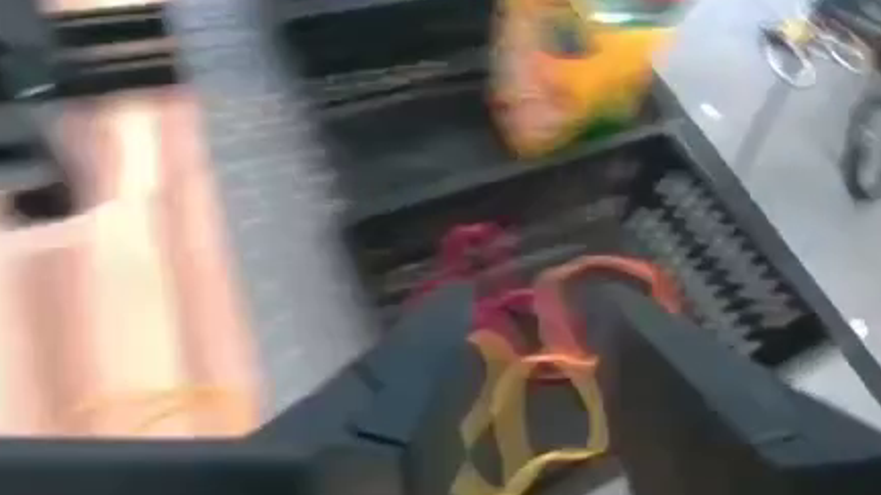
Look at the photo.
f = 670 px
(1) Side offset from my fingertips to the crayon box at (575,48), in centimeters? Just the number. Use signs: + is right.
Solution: 2.7
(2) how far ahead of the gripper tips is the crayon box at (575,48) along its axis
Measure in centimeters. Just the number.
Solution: 18.3
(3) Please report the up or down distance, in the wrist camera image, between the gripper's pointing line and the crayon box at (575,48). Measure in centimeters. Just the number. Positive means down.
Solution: -1.7
